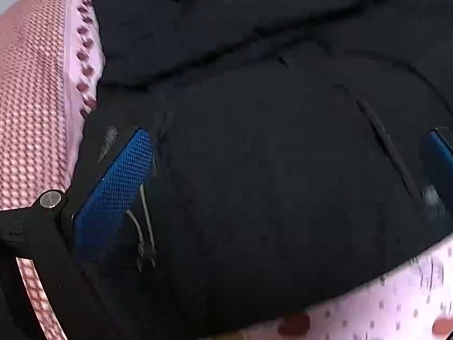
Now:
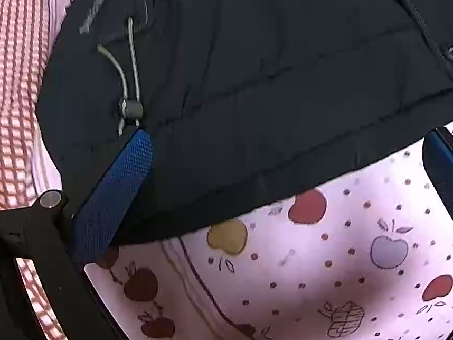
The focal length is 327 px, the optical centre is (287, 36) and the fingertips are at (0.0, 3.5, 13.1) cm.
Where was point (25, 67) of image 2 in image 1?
[45, 175]
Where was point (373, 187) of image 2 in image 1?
[351, 310]
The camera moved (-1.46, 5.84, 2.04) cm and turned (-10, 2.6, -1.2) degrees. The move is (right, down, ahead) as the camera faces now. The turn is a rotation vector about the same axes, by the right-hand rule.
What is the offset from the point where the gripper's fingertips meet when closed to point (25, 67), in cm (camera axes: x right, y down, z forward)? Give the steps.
Match in image 1: (45, 175)
Lens distortion: too large to triangulate
Depth by eye: about 20.8 cm
Right of the camera: about -22.1 cm
Down from the camera: about 2.6 cm
Offset = (right, down, depth) - fingertips = (-22.1, 2.6, 20.8) - (0.0, 3.5, 13.1) = (-22.1, -0.9, 7.7) cm
Between the fingers? no
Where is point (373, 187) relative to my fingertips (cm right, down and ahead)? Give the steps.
Match in image 1: (351, 310)
Lens distortion: too large to triangulate
Depth by eye: about 13.9 cm
Right of the camera: about 4.1 cm
Down from the camera: about 7.2 cm
Offset = (right, down, depth) - fingertips = (4.1, 7.2, 13.9) - (0.0, 3.5, 13.1) = (4.1, 3.7, 0.8) cm
Between the fingers? no
